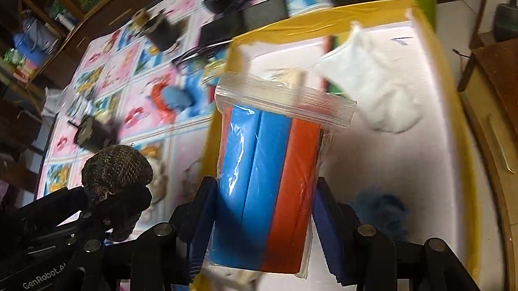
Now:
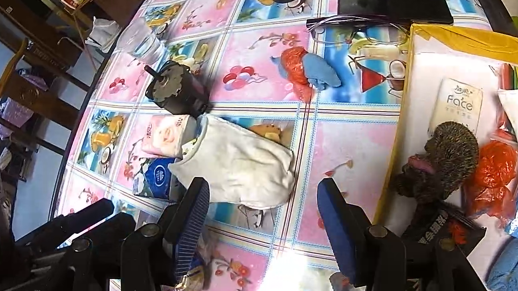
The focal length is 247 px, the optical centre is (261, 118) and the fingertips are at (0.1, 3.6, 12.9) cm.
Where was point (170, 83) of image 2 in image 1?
[86, 131]
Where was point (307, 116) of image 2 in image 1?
[172, 133]
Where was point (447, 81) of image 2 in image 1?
[266, 73]
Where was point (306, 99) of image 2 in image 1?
[172, 121]
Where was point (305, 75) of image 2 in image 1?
[165, 103]
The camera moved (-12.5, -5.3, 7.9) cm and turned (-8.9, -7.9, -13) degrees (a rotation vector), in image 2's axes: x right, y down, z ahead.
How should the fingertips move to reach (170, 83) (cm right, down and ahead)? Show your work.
Same point in image 1: (86, 131)
Lens distortion: too large to triangulate
Depth ≈ 29.7 cm
Right of the camera ≈ -11.7 cm
Down from the camera ≈ -4.4 cm
From the fingertips = (right, down, depth) − fingertips = (-11.7, -4.4, 29.7) − (0.1, 3.6, 12.9) = (-11.8, -8.0, 16.8) cm
Between the fingers? no
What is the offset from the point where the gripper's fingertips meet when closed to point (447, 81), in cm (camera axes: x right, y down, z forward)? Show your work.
Same point in image 1: (266, 73)
Lens distortion: too large to triangulate
Depth ≈ 19.2 cm
Right of the camera ≈ 18.4 cm
Down from the camera ≈ -3.6 cm
From the fingertips = (right, down, depth) − fingertips = (18.4, -3.6, 19.2) − (0.1, 3.6, 12.9) = (18.3, -7.2, 6.3) cm
Between the fingers? no
